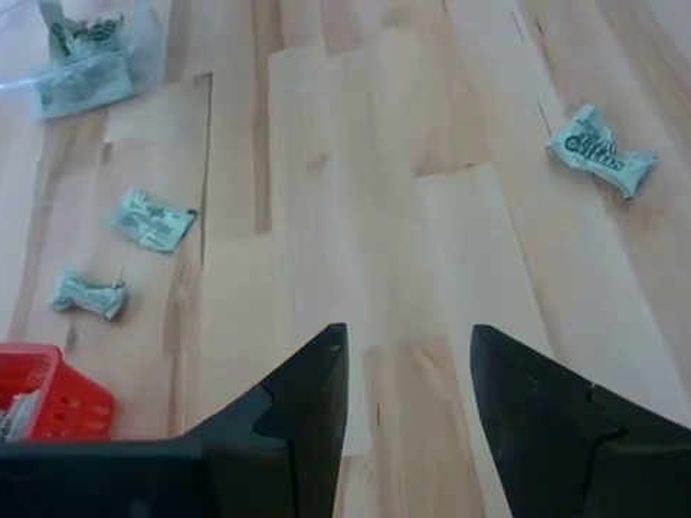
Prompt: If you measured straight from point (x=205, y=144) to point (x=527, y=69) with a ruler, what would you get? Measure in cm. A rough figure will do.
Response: 21

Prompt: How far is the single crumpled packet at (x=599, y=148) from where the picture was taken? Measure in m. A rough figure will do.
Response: 0.23

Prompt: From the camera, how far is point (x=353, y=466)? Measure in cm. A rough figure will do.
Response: 20

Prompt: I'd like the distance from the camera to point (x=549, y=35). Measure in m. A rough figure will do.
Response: 0.29

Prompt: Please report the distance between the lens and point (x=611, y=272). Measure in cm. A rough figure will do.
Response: 21

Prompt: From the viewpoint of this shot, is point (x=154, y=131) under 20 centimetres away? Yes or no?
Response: No.

